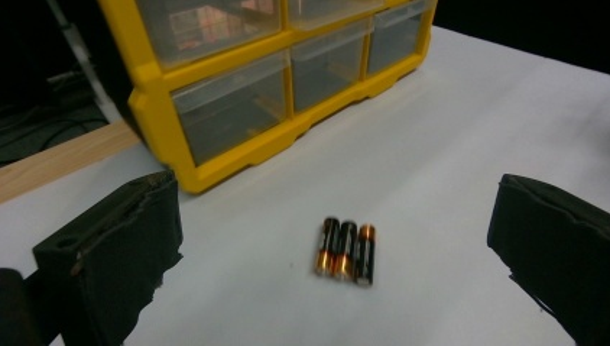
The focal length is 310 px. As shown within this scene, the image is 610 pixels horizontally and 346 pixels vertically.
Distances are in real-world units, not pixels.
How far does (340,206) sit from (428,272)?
92 millimetres

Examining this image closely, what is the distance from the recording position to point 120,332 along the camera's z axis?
65 mm

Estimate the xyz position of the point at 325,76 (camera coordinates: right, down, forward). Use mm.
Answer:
(23, -108, 350)

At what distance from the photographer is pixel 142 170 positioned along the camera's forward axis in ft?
1.07

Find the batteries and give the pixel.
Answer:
(346, 249)

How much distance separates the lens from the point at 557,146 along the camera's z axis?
13.69 inches

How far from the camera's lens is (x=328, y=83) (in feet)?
1.18

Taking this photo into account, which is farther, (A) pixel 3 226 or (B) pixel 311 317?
(A) pixel 3 226

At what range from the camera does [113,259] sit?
0.06 meters

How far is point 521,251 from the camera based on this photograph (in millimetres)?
79

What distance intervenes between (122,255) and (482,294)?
9.82 inches

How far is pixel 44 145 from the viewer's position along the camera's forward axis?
1.31 m

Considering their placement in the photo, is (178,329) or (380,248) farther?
(380,248)

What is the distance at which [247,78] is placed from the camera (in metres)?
0.27

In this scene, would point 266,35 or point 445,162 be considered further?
point 445,162

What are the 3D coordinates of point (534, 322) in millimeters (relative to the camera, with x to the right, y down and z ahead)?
(161, 105, 219)

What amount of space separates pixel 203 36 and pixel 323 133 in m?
0.17

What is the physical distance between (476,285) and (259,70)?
0.807 ft
